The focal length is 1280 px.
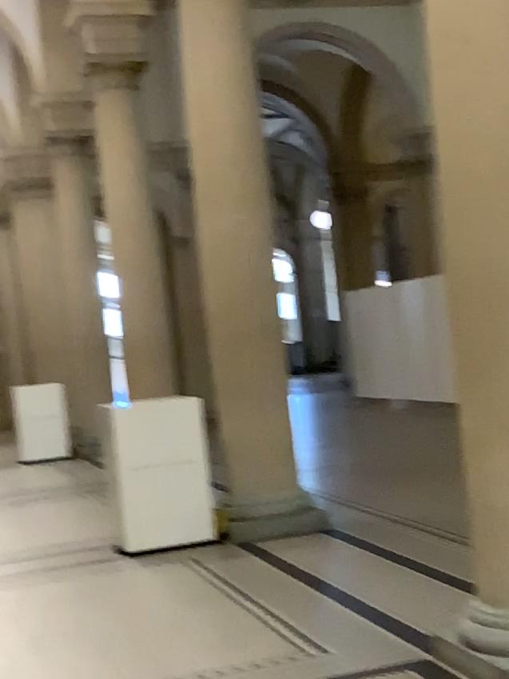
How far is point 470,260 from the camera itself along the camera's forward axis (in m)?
4.67

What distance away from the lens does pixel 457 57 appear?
460cm

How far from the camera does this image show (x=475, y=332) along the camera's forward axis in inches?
185

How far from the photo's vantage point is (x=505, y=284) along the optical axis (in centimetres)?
462
